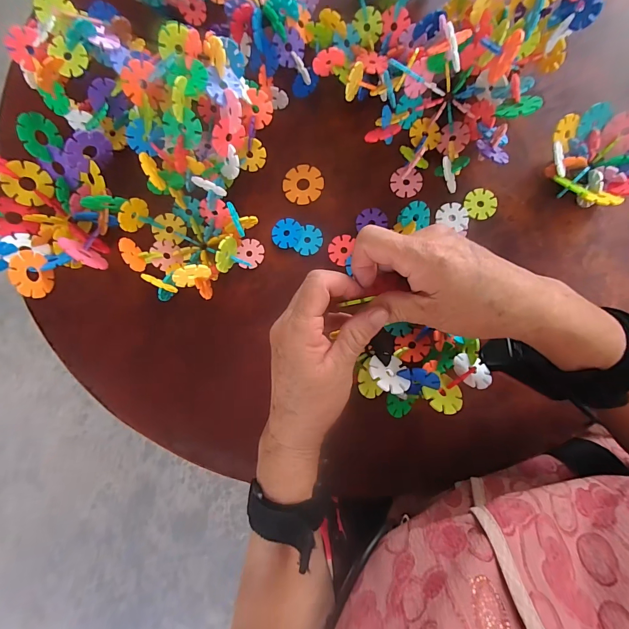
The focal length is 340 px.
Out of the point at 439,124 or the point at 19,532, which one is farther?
the point at 19,532

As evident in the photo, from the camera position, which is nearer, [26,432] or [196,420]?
[196,420]

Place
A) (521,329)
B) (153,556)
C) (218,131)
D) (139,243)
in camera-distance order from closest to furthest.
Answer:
1. (521,329)
2. (218,131)
3. (139,243)
4. (153,556)

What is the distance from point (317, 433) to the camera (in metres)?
0.23

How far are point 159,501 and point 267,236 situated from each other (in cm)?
84.9

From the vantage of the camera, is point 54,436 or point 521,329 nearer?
point 521,329

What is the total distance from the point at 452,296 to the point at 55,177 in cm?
41.0

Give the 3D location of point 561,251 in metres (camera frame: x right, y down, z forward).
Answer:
(0.238, -0.061, 0.327)

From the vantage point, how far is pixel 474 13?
27.9 centimetres

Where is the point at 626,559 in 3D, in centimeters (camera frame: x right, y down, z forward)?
(15.0, 11.8, 16.3)

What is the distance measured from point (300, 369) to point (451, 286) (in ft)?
0.34

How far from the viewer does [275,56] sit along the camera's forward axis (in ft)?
1.09

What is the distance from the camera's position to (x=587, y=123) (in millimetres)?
308

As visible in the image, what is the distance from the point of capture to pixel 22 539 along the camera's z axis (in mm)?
886

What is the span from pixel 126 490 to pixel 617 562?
3.355 feet

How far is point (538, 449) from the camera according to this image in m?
0.31

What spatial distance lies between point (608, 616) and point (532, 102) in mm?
320

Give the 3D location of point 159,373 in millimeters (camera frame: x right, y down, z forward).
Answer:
(-164, 62, 359)

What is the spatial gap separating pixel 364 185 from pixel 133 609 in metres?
1.12

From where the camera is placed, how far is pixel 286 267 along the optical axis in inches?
14.15

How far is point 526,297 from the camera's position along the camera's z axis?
0.648ft

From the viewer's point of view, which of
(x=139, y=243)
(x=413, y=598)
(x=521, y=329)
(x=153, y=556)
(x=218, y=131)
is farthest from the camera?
(x=153, y=556)

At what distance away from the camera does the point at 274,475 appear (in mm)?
230
